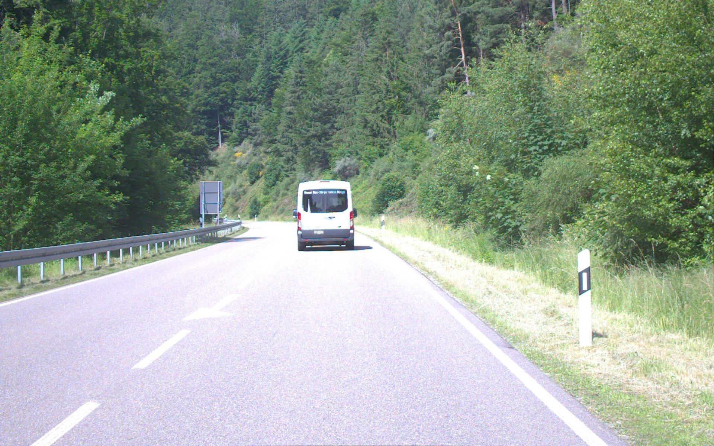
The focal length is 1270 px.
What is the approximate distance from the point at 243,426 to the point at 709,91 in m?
12.3

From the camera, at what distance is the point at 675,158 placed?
66.8 ft

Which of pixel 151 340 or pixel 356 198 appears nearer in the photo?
pixel 151 340

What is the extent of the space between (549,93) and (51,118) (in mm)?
16043

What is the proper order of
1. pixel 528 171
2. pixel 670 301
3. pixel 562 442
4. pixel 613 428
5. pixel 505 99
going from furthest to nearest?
pixel 505 99 > pixel 528 171 > pixel 670 301 > pixel 613 428 > pixel 562 442

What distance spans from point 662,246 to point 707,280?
3.80 metres

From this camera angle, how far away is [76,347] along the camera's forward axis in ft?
46.0

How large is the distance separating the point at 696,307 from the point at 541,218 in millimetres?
17334

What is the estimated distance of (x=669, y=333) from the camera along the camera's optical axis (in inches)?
601

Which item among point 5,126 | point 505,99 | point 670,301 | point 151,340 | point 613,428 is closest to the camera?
point 613,428

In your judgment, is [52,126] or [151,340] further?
[52,126]

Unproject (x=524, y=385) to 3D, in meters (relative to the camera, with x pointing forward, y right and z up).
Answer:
(11.01, 1.47, -1.44)

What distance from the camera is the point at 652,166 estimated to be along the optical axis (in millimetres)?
19817

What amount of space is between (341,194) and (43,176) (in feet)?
32.8

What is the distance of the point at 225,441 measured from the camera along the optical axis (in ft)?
27.4

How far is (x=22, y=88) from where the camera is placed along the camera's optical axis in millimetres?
39641

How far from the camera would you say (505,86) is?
131 feet

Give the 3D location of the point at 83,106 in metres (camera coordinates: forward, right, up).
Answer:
(42.04, -8.95, 3.67)

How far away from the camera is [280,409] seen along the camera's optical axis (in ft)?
31.9

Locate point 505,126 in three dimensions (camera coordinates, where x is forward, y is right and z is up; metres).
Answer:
(37.79, 4.46, 2.70)

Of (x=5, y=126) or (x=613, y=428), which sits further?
(x=5, y=126)

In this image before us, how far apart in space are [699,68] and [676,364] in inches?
329

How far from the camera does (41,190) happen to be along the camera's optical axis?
139 ft
